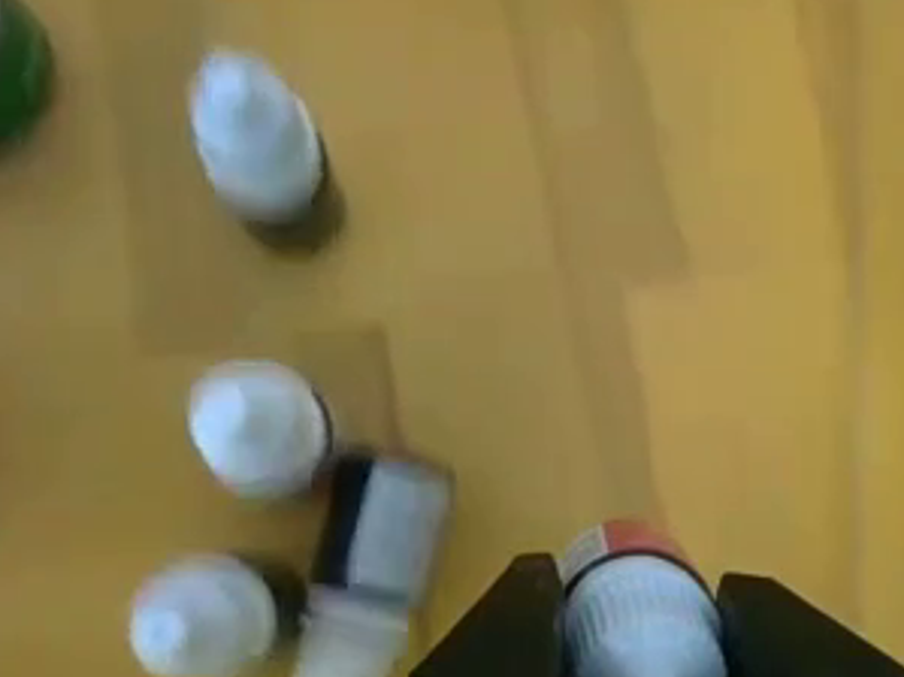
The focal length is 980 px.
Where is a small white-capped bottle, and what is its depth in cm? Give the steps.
Position in the image: (261, 415)
Edge pixels: (206, 374), (313, 480)
Size in the image = sqrt((313 - 206)^2 + (480 - 374)^2) = 151 px
Real size: about 2.1 cm
Depth = focal length * real size / size in the image = 980 * 2.1 / 151 = 13.6 cm
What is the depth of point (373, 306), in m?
0.178
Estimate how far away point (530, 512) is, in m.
0.175
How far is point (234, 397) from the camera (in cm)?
13.1
